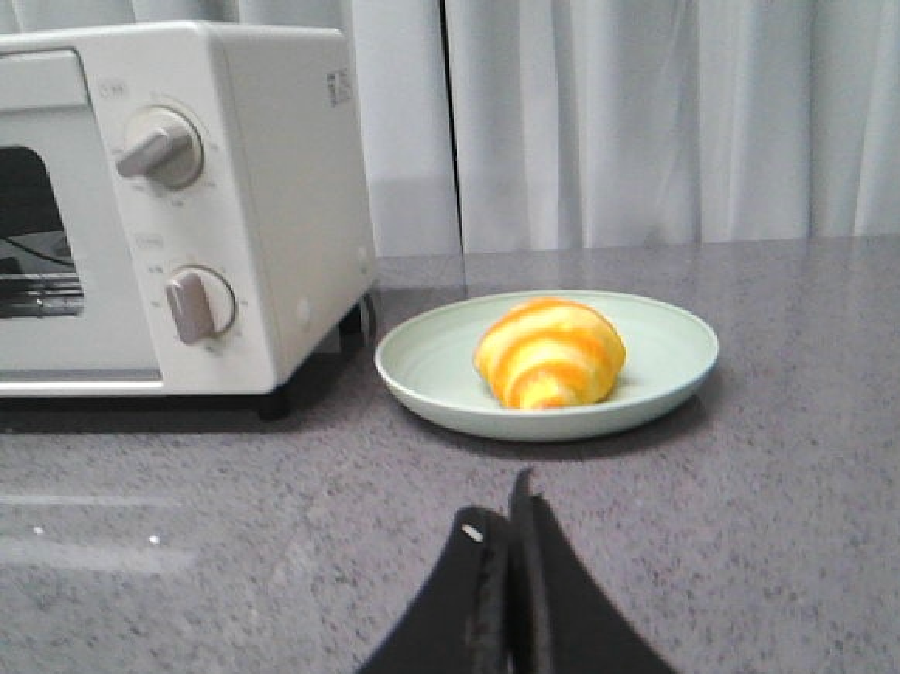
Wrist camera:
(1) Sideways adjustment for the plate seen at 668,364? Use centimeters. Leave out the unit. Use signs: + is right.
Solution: 9.9
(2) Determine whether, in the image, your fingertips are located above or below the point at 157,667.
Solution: above
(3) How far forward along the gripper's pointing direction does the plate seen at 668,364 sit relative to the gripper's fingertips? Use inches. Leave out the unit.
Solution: 12.6
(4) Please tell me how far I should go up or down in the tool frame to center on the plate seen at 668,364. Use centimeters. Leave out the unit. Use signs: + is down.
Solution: 9.3
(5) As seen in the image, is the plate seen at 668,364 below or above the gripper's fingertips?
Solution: above
